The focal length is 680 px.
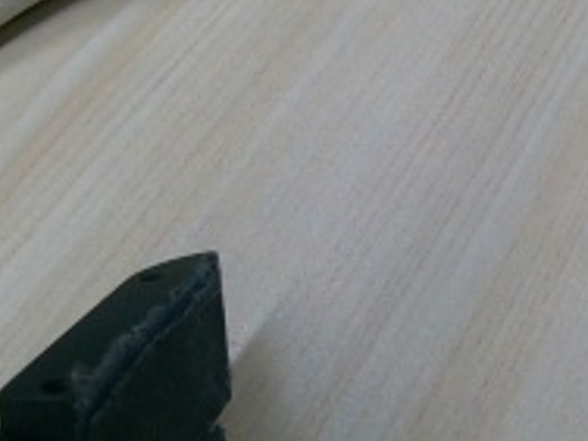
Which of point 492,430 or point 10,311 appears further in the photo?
point 10,311

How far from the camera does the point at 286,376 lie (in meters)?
0.106

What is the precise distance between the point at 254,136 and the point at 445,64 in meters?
0.040

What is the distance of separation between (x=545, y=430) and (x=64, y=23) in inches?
4.90

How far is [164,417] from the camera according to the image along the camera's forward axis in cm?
7.5

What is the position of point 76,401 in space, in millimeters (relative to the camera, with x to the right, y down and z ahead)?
(-18, 16, 62)

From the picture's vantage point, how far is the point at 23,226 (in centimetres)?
12.9

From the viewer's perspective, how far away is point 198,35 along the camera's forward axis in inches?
5.76

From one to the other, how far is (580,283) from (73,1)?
11.9cm

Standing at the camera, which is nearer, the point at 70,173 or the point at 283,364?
the point at 283,364

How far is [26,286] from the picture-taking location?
0.402ft

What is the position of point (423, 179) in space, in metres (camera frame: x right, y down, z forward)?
(0.023, -0.007, 0.120)

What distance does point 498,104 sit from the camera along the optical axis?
0.125 metres

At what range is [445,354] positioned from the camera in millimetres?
103

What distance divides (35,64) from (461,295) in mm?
97

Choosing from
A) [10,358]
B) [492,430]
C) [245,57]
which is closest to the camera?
[492,430]

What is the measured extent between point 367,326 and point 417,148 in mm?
36

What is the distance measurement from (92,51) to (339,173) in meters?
0.059

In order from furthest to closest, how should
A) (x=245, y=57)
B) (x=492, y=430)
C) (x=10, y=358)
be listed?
(x=245, y=57), (x=10, y=358), (x=492, y=430)

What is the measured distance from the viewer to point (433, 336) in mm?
105

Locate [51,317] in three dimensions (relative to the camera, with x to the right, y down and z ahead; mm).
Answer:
(-38, 16, 119)

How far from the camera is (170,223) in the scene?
0.407ft

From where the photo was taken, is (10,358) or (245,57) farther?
(245,57)
